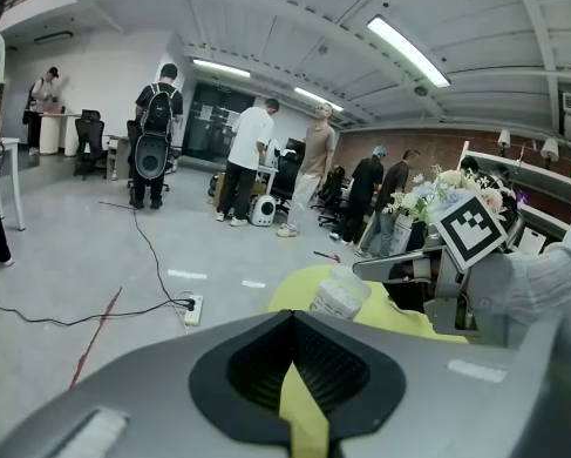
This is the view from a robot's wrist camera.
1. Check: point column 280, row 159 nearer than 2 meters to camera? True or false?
false
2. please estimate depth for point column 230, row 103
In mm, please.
Estimated at 4066 millimeters.
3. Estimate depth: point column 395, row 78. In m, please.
Around 1.93 meters.
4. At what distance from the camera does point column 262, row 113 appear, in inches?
Roughly 65 inches from the viewpoint.
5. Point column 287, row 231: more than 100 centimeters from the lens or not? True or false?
true
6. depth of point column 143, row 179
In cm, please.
167 centimeters from the camera.
